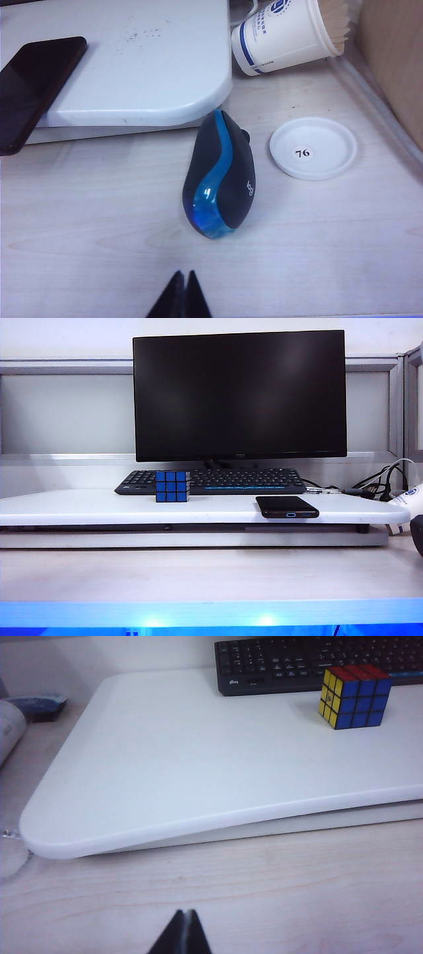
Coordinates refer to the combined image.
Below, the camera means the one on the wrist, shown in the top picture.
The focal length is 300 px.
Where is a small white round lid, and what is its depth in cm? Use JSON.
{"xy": [314, 147], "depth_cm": 25.1}
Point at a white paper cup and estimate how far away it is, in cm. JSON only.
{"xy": [285, 36], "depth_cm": 27.1}
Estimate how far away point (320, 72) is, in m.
0.318
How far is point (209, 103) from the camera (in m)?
0.238
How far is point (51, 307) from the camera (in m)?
0.201
